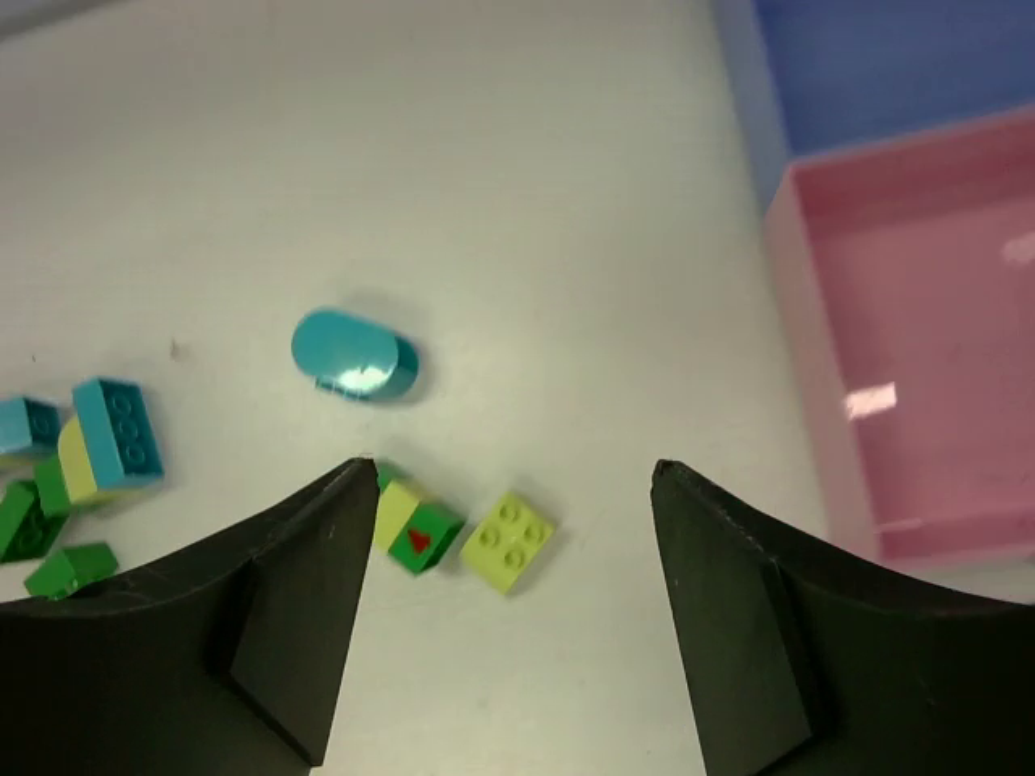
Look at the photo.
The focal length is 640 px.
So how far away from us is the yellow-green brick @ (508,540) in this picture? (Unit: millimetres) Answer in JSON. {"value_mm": 316}
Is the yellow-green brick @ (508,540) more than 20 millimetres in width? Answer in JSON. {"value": true}
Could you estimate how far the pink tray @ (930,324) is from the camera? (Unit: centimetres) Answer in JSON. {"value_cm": 30.5}
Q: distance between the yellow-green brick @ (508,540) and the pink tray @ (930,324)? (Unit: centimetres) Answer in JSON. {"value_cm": 23.0}
